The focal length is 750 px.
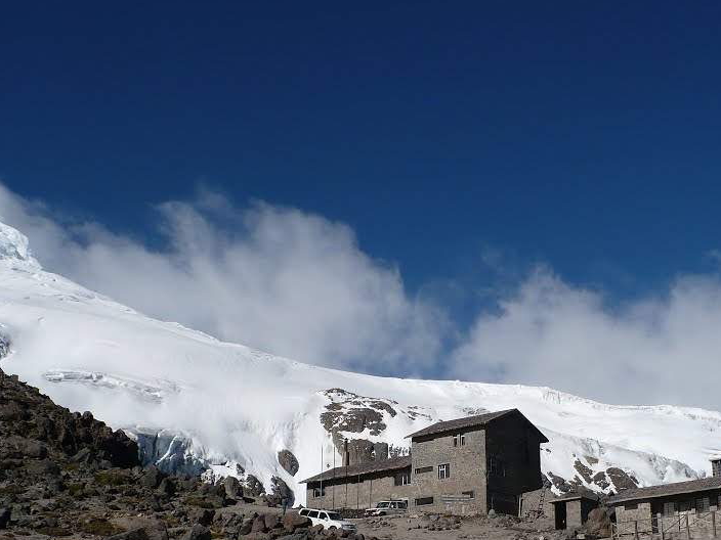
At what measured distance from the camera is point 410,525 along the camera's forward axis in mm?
54673

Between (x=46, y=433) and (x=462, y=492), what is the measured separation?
1415 inches

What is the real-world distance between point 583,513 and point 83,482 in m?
37.1

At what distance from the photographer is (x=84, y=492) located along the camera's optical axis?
5135 centimetres

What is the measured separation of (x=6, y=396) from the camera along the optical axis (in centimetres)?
6779

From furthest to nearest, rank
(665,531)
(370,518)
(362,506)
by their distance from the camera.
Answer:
(362,506) > (370,518) > (665,531)

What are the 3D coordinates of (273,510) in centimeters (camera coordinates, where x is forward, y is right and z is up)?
(5528, -645, -1805)

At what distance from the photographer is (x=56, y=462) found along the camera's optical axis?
5821 cm

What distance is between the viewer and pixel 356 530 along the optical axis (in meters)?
50.1

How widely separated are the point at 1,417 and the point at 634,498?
5149 cm

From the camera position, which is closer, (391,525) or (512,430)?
(391,525)

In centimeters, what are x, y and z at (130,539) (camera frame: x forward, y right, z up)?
(3598, -1115, -1313)

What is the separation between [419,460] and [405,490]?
3.33 metres

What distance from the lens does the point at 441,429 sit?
222 feet

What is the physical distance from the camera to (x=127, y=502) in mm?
51383

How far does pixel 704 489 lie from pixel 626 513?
598 cm

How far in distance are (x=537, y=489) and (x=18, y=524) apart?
4618 centimetres

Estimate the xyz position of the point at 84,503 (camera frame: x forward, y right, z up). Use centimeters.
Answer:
(4861, -1802, -1533)

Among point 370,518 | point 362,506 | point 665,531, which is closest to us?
point 665,531

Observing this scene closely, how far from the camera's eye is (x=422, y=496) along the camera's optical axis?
6717 cm

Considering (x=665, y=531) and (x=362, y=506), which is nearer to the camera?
(x=665, y=531)

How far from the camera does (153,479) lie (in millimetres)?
61140
